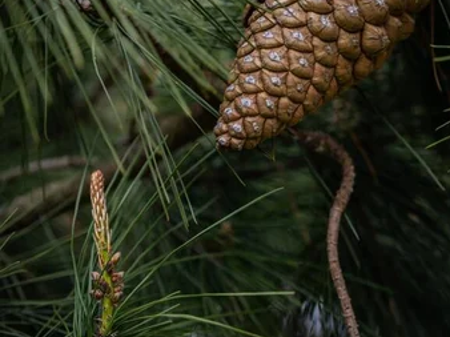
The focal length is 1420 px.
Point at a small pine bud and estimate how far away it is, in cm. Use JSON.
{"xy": [100, 217], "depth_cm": 57.4}
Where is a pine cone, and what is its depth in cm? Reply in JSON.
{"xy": [318, 11], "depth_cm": 59.6}
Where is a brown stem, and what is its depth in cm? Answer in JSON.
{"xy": [332, 245], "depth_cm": 63.0}
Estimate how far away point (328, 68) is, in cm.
59.7
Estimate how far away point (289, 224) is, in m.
0.81
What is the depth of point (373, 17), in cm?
60.4
